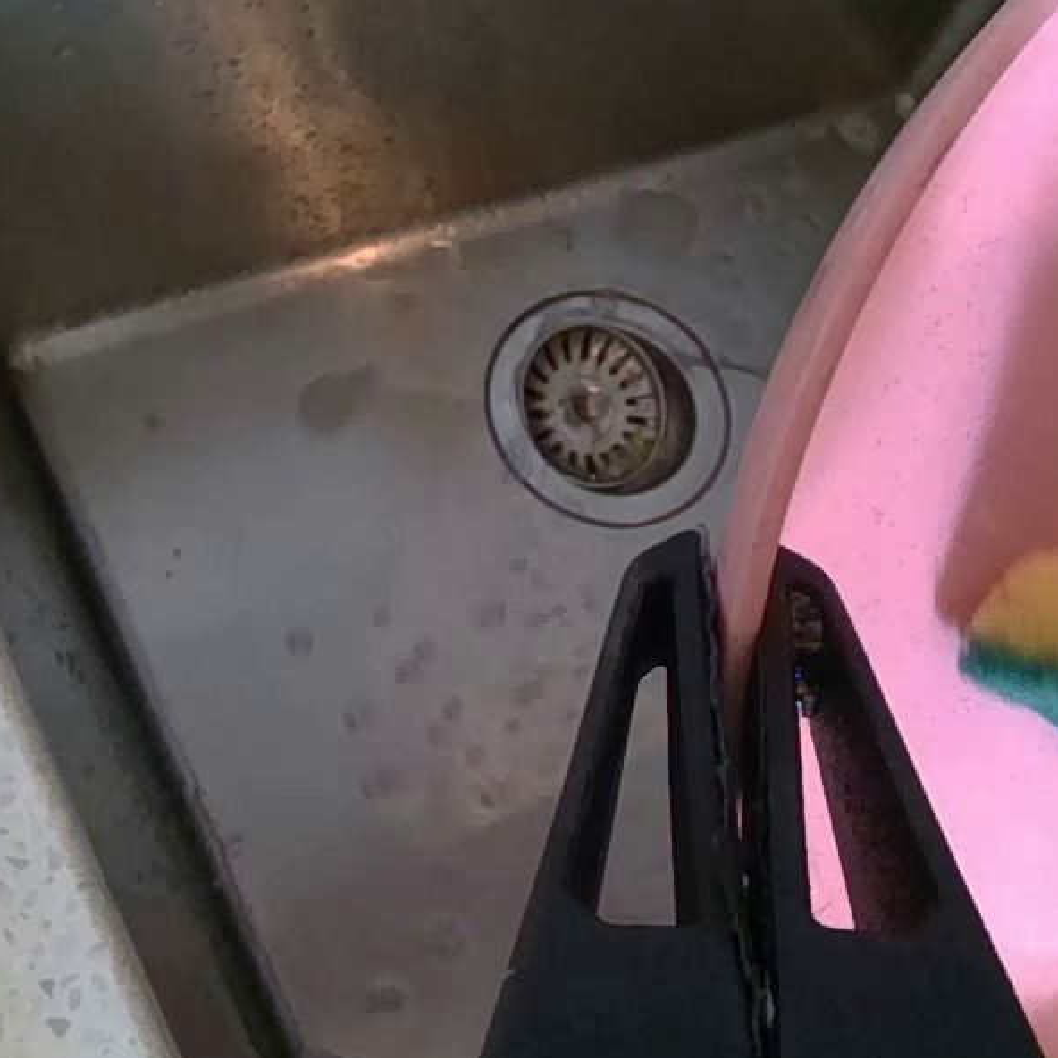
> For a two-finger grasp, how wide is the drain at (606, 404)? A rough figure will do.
12 centimeters.
